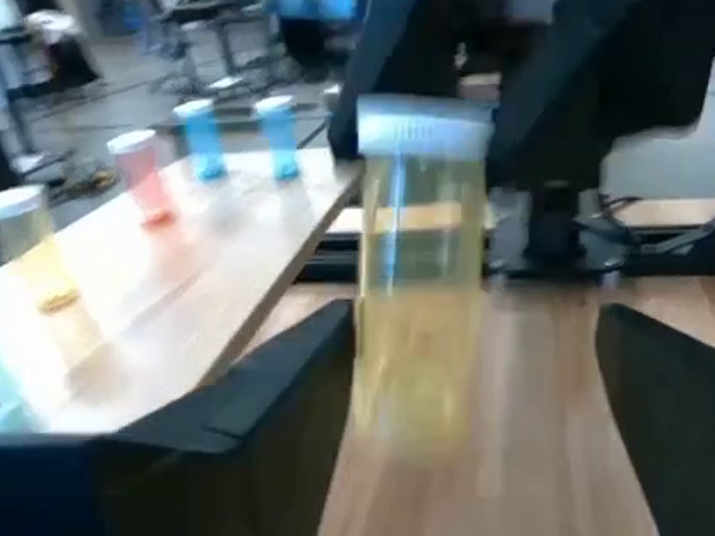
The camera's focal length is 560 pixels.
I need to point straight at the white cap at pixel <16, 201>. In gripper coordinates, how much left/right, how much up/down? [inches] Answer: 8.6 inches to the left, then 0.9 inches down.
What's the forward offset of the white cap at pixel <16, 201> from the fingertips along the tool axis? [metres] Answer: About 0.163 metres.
